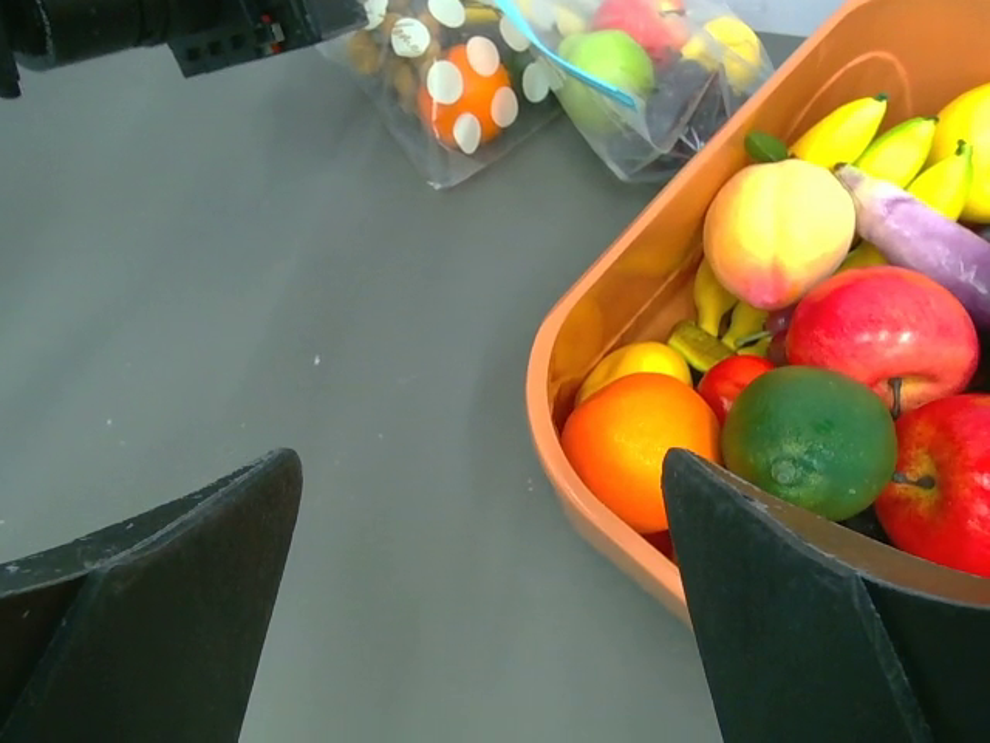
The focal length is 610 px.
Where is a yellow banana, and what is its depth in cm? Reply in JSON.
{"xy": [837, 140], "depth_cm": 34.2}
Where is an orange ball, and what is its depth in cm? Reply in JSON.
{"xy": [469, 104], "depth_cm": 45.6}
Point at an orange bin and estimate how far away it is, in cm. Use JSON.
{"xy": [916, 50], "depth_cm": 37.2}
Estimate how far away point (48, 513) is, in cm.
41.5
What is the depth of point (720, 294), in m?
0.405
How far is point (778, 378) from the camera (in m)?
0.251
